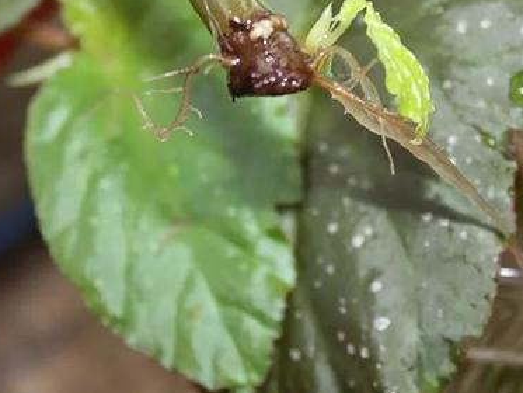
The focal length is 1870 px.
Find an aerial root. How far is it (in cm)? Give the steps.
Pixel: (365, 87)
Endpoints: (340, 47), (396, 173)
Apparent size = √((396 - 340)² + (173 - 47)²) = 138 px
Physical size ≈ 2.1 cm
Depth = focal length · physical size / apparent size = 1870 · 2.1 / 138 = 28.5 cm
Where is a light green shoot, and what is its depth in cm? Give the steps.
Pixel: (387, 54)
Endpoints: (328, 6), (432, 112)
Apparent size = √((432 - 328)² + (112 - 6)²) = 148 px
Physical size ≈ 2.1 cm
Depth = focal length · physical size / apparent size = 1870 · 2.1 / 148 = 26.5 cm
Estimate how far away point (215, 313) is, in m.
0.33
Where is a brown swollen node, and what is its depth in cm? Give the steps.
Pixel: (264, 58)
Endpoints: (227, 31), (306, 89)
Apparent size = √((306 - 227)² + (89 - 31)²) = 98 px
Physical size ≈ 1.4 cm
Depth = focal length · physical size / apparent size = 1870 · 1.4 / 98 = 26.7 cm
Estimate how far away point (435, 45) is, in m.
0.32
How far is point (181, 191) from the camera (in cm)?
33.7
